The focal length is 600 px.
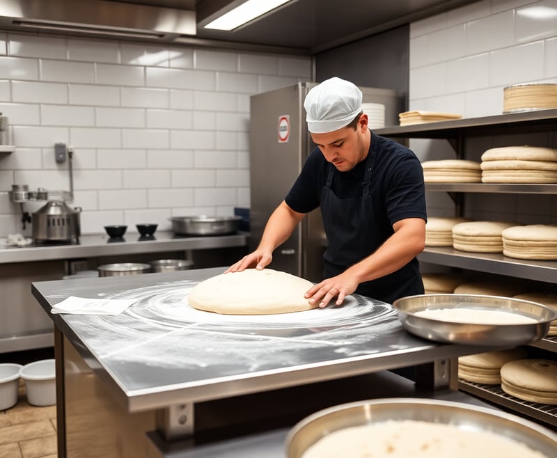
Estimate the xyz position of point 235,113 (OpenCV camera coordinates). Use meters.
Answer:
(-0.35, -0.94, 4.85)

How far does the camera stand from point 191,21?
3.85 meters

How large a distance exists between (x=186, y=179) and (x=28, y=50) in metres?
1.43

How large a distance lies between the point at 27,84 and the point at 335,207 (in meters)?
2.76

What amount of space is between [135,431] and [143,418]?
7 cm

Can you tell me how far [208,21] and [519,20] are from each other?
5.70ft

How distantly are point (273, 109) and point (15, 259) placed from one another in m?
1.90

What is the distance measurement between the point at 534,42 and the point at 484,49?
36 centimetres

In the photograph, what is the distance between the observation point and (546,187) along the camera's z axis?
2553mm

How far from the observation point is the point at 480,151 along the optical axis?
3473 mm

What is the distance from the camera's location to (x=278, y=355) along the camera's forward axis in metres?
1.28

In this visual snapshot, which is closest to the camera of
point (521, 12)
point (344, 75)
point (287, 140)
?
point (521, 12)

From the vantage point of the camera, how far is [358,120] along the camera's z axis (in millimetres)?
2156

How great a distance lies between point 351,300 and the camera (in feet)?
6.27

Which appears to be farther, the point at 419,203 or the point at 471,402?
the point at 419,203

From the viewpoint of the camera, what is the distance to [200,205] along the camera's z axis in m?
4.79

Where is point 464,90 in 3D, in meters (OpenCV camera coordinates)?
(1.12, -0.83, 3.60)

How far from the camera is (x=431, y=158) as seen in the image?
385 centimetres

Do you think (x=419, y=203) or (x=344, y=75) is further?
(x=344, y=75)

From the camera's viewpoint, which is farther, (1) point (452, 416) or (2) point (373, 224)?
(2) point (373, 224)

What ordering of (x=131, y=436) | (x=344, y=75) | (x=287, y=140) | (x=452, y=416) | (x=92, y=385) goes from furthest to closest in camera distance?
(x=344, y=75)
(x=287, y=140)
(x=92, y=385)
(x=131, y=436)
(x=452, y=416)

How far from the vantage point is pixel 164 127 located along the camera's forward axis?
4.59 metres

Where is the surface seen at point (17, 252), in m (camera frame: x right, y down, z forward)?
(-1.57, 0.14, 3.61)
